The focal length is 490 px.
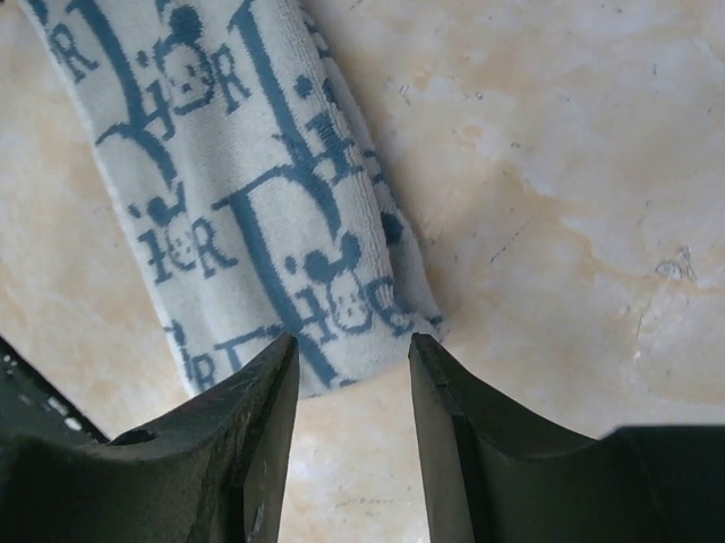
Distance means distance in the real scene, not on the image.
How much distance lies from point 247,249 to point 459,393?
0.133 m

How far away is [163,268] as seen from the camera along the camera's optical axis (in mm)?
230

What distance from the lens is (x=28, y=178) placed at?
0.273 m

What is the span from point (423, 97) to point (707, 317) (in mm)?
125

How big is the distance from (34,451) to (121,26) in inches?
8.88

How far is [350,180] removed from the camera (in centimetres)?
18.0

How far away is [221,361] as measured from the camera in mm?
226

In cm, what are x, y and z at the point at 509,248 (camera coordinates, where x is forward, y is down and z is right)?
(18.2, -0.9, 5.5)

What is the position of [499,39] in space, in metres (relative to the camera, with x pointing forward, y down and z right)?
(0.168, -0.080, 0.047)

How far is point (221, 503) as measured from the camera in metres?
0.066

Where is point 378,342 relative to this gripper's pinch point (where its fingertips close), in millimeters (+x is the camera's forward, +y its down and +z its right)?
(43, 6, 8)

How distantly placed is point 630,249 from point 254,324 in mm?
149

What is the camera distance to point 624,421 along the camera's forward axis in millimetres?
181

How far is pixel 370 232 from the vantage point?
182 mm

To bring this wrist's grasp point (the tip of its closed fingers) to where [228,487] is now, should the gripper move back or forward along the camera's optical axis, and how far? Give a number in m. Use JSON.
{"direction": "back", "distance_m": 0.079}

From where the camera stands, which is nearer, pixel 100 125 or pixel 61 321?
pixel 100 125

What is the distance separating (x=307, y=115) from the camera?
0.180 m

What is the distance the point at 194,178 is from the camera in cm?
20.5

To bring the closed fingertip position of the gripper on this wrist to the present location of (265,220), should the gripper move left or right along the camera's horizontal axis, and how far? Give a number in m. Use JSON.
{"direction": "left", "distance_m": 0.038}

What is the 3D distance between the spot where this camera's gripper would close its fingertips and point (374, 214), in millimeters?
54

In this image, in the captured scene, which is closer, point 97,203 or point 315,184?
point 315,184

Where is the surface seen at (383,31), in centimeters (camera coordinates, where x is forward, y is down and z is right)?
(18.2, -9.0, 0.8)

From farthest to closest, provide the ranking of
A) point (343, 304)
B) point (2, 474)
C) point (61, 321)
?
1. point (61, 321)
2. point (343, 304)
3. point (2, 474)

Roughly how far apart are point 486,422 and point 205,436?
44mm

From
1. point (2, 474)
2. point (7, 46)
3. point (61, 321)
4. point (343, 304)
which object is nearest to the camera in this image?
point (2, 474)

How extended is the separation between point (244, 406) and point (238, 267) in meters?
0.126

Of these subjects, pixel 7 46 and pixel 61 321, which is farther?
pixel 61 321
